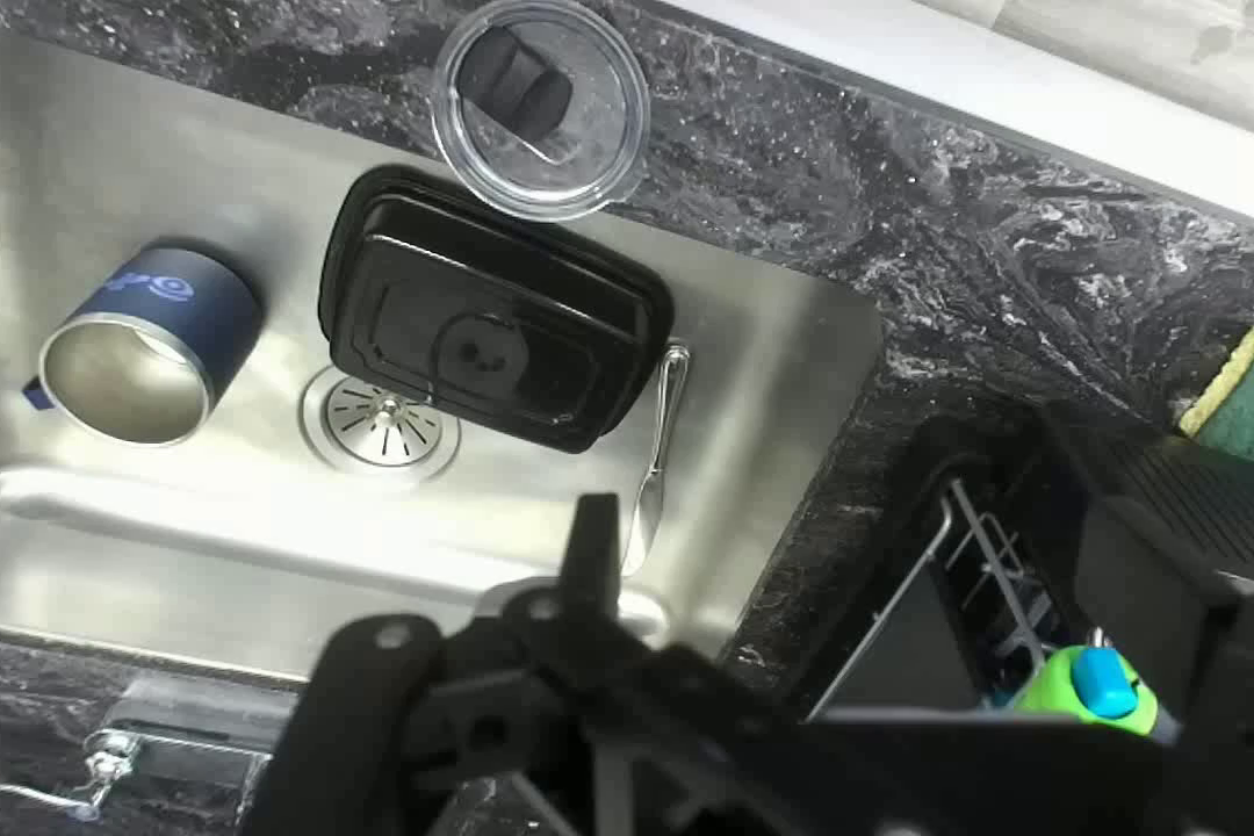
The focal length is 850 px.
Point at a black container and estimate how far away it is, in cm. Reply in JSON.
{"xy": [489, 319], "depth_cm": 54.0}
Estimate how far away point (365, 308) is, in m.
0.534
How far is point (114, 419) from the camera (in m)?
0.534
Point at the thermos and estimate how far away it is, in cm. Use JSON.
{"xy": [170, 324], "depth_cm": 49.9}
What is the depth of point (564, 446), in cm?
60.6
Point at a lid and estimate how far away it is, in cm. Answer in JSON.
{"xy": [542, 110], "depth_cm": 36.3}
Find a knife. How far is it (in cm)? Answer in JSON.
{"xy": [650, 488], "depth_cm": 68.9}
